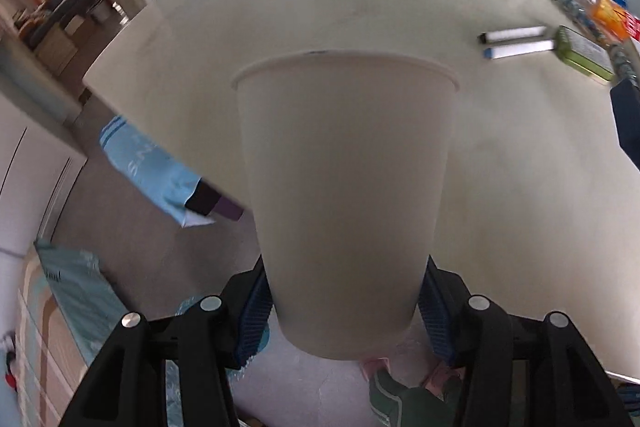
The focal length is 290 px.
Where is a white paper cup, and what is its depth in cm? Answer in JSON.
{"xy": [344, 194], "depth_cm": 7.1}
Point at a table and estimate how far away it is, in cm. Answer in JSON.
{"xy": [506, 217], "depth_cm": 20.8}
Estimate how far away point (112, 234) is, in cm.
102.4
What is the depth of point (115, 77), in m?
0.329
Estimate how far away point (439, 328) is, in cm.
7.7
